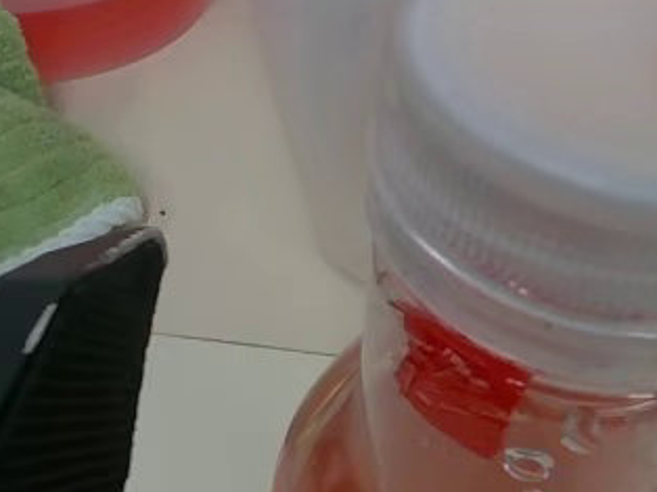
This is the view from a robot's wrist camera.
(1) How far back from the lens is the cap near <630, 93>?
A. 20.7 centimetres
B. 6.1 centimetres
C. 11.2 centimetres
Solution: B
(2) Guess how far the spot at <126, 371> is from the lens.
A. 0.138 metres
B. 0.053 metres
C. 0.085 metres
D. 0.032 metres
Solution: C
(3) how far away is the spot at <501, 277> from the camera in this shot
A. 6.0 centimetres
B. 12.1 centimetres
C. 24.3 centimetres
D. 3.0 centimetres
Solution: A
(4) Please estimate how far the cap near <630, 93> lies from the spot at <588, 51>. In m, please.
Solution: 0.005 metres.
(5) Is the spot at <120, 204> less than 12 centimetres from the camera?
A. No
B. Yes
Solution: A
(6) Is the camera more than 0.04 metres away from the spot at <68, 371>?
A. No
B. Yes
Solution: B
